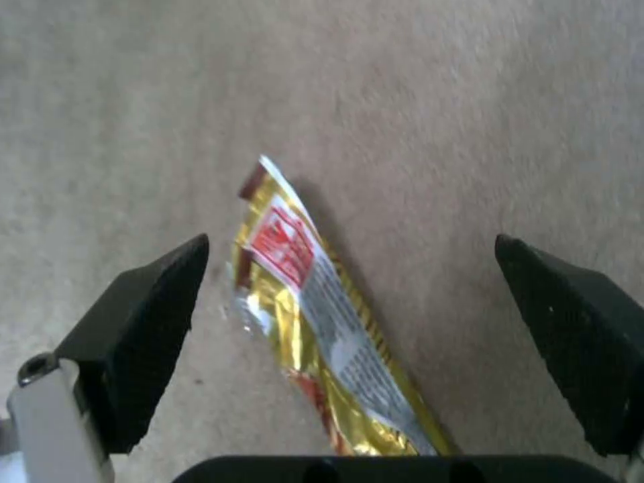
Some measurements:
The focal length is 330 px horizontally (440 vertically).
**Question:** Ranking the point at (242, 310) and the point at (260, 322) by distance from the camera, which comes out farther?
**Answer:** the point at (242, 310)

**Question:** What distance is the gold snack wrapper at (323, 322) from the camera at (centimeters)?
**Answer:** ~18.2 cm

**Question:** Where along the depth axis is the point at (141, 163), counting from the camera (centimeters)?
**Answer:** ~21.9 cm

